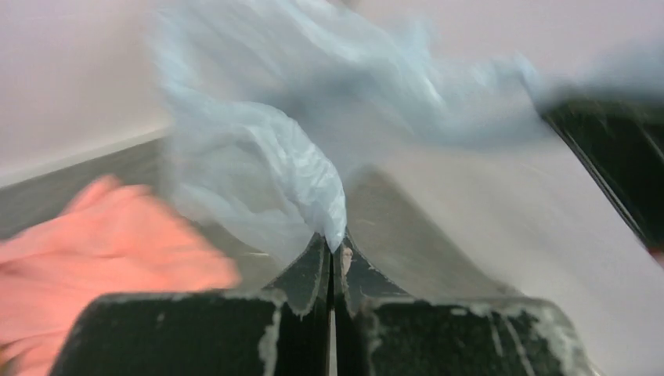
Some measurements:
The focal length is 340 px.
- What's the distance from my viewpoint to the surface at column 628, row 174? I need it in millimetres.
- The camera is separated from the surface at column 628, row 174 by 156 mm.
- How do the surface at column 632, row 334 and the surface at column 111, row 210 compare, which is closer to the camera?
- From the camera's viewpoint, the closer of the surface at column 632, row 334 and the surface at column 111, row 210 is the surface at column 111, row 210.
- The surface at column 606, row 33 to the surface at column 92, row 142, how far? I need it in millimetres.
- The 3D distance between the surface at column 606, row 33 and the surface at column 92, row 142 comes to 835 mm.
- depth from camera for the surface at column 606, row 33
I need it in millimetres.
- The distance between the lens and the surface at column 606, row 33 is 492 mm.
- How far back from the lens is the surface at column 37, row 262? I need it in millimetres.
- Relative to the camera, the surface at column 37, row 262 sits at a depth of 434 mm.
- Which is the far one, the surface at column 369, row 211 or the surface at column 92, row 142?
- Between the surface at column 92, row 142 and the surface at column 369, row 211, the one that lies farther from the camera is the surface at column 369, row 211.
- Please estimate how far the surface at column 369, row 211 lies from the surface at column 37, row 262. I need it in millimetres.
- The estimated distance from the surface at column 37, row 262 to the surface at column 369, row 211 is 555 mm.
